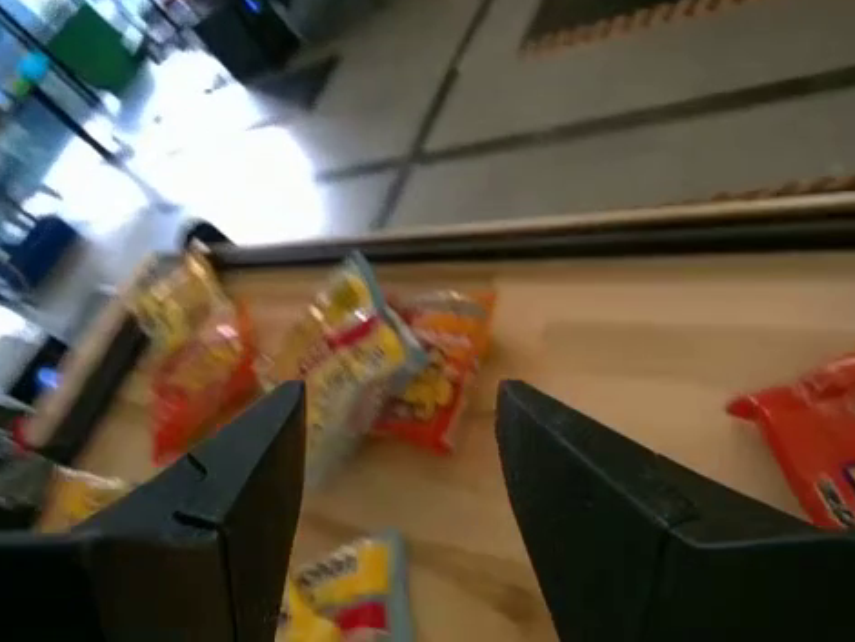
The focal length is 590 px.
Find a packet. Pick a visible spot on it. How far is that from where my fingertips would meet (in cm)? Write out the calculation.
Where the fingertips would meet: at (414, 413), depth ≈ 10.9 cm
Packet: at (444, 315), depth ≈ 42.3 cm
Ahead = object depth − fingertip depth = 42.3 − 10.9 = 31.4 cm
Right of the fingertips ≈ 5.2 cm
Down from the fingertips ≈ -1.6 cm
Straight-line distance = √(ahead² + right² + down²) = √(31.4² + 5.2² + (-1.6)²) = 31.9 cm
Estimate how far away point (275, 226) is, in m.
2.511
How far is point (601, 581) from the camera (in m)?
0.073
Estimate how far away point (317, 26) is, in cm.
366.9
